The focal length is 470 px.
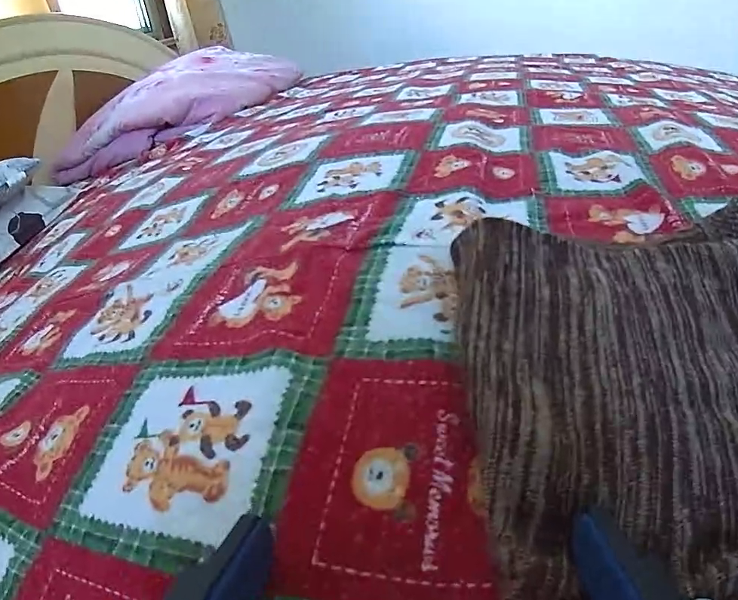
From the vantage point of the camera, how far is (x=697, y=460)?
97mm

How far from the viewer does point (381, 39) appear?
1853mm

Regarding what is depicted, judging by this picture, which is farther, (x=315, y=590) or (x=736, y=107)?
(x=736, y=107)

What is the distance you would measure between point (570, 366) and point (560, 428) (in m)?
0.024

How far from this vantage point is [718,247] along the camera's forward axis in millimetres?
166

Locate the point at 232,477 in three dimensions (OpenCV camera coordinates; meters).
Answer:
(-0.044, 0.054, 0.133)

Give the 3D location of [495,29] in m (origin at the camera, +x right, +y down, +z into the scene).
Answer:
(0.498, -1.222, 1.726)

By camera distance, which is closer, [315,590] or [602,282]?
[315,590]

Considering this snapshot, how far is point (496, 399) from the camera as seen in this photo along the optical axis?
132 mm

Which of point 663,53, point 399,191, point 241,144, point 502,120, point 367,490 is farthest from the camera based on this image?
point 663,53

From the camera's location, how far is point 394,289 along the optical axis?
206 mm

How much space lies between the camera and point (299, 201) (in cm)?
33.9

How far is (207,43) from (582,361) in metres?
1.763

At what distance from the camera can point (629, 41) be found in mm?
1591

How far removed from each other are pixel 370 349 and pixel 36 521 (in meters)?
0.152

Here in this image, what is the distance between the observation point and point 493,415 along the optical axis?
5.05 inches

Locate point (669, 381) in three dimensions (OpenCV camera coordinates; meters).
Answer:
(0.093, 0.021, 0.120)

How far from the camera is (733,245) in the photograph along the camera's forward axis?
164 mm

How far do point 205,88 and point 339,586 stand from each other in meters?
1.020

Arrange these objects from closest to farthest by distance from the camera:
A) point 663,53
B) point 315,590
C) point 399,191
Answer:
point 315,590, point 399,191, point 663,53

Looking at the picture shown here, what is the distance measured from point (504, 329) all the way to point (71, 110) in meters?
1.311

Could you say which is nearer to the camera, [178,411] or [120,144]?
[178,411]

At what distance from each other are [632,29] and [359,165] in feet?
6.532
